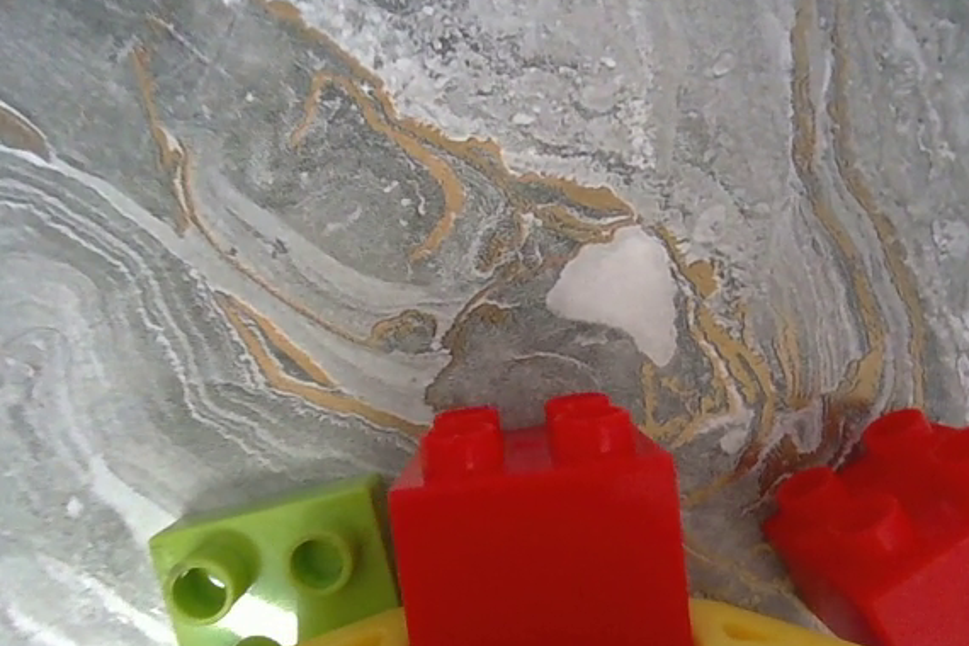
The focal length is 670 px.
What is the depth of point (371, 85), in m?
0.097
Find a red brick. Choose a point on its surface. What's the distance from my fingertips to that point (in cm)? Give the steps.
Where the fingertips would meet: pixel (553, 634), depth ≈ 9.3 cm
Red brick: pixel (544, 587), depth ≈ 7.2 cm
Ahead = object depth - fingertip depth = 7.2 - 9.3 = -2.1 cm
Right of the fingertips ≈ -0.1 cm
Down from the fingertips ≈ -1.3 cm
Straight-line distance = √(ahead² + right² + down²) = √((-2.1)² + (-0.1)² + (-1.3)²) = 2.5 cm
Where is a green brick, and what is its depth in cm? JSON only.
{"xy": [272, 570], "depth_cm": 9.3}
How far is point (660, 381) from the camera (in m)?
0.104
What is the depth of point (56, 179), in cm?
9.5
